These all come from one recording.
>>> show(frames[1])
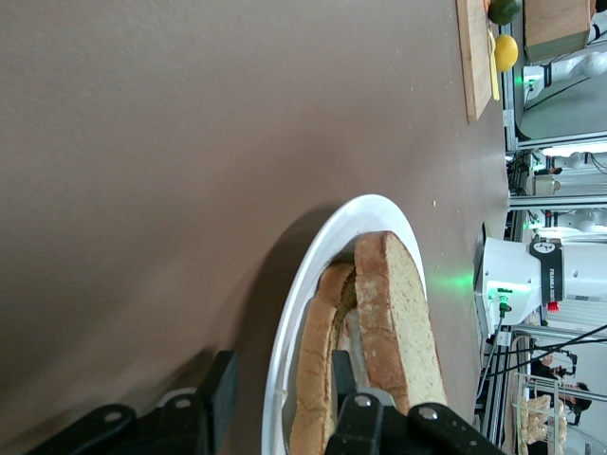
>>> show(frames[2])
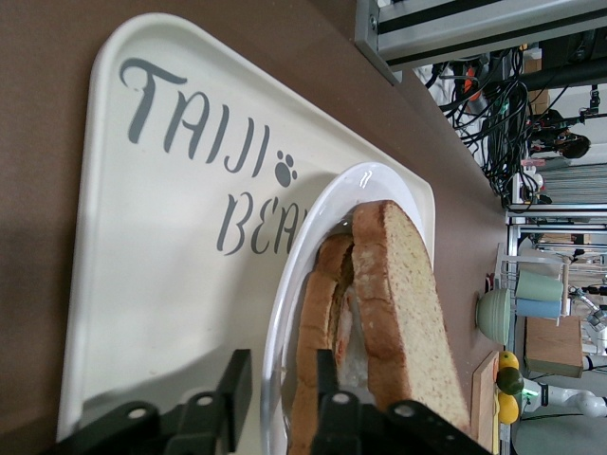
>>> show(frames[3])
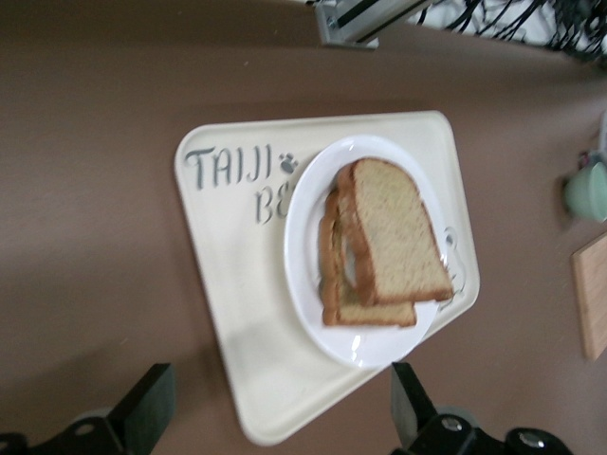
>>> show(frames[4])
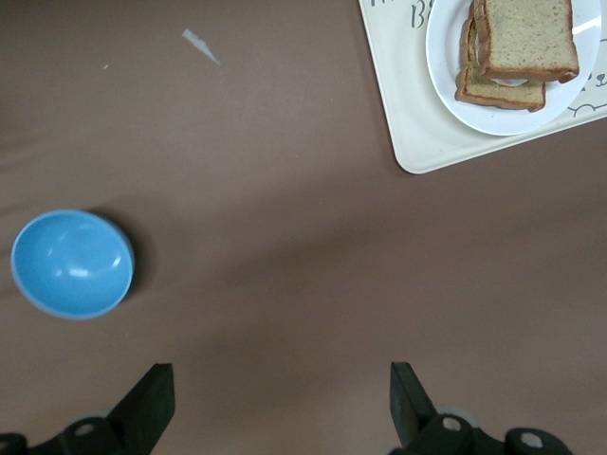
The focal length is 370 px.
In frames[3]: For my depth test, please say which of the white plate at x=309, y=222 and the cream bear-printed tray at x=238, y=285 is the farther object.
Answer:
white plate
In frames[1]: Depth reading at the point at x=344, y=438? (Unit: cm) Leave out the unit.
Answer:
9.1
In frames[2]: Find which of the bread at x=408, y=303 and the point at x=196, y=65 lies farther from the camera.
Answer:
bread at x=408, y=303
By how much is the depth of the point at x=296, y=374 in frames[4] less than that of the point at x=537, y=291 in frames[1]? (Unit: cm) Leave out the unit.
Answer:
16.8
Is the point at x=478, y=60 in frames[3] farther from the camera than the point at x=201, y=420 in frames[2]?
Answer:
Yes
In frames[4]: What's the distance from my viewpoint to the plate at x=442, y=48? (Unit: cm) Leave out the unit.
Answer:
47.0
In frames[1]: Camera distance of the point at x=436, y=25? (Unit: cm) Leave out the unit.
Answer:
50.0
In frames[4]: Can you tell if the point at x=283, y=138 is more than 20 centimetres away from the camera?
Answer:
Yes
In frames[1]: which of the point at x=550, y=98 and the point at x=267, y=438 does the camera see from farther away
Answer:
point at x=550, y=98
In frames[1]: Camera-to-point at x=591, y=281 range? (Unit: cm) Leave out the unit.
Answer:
67.1
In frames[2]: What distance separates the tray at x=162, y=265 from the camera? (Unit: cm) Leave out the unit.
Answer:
14.0
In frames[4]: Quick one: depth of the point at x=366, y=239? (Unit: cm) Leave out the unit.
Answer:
51.3
